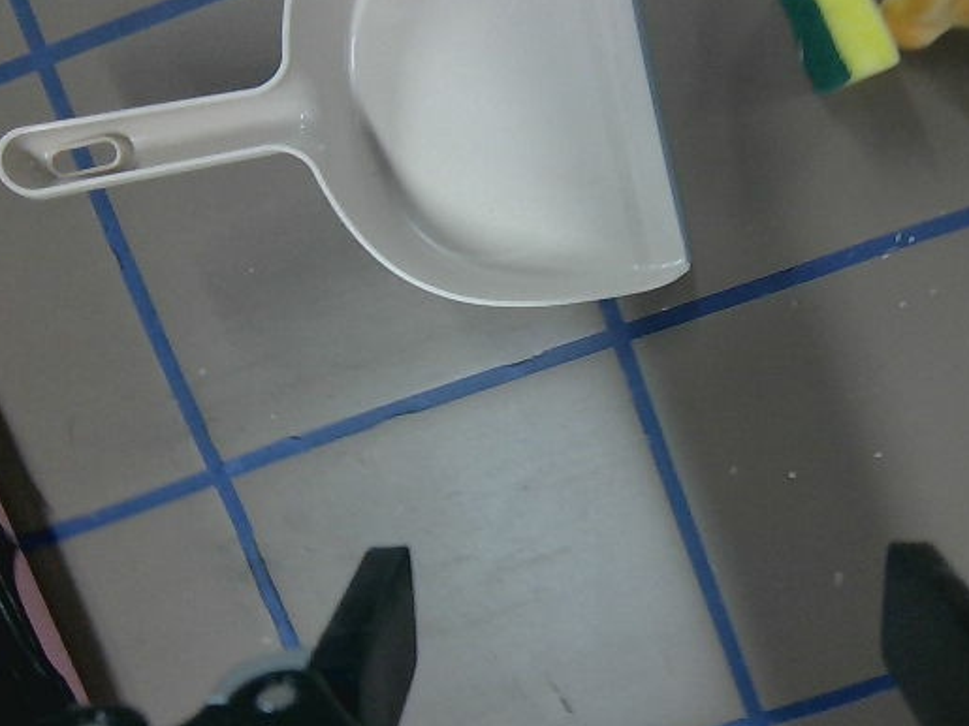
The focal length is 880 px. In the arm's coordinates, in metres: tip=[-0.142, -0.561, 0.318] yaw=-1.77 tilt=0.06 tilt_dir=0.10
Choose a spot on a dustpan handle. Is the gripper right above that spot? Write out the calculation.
Dustpan handle: pixel (51, 160)
Spot straight below the gripper: (632, 329)
Error right in the image ≈ -0.255 m
Error up in the image ≈ 0.090 m
Image right, in the arm's axes = (cos(yaw), sin(yaw)) = (cos(-1.77), sin(-1.77)) = (-0.198, -0.980)
Image up, in the arm's axes = (-sin(yaw), cos(yaw)) = (0.980, -0.198)
Move = error right * image right + error up * image up = -0.255 * (-0.198, -0.980) + 0.090 * (0.980, -0.198) = (0.139, 0.232) m
New position = tip + move = (-0.142, -0.561) + (0.139, 0.232) = (-0.003, -0.329) m
Distance to move = sqrt(0.139^2 + 0.232^2) = 0.270 m
Lined up (within 0.02 m)? 0.270 >= 0.02, so no
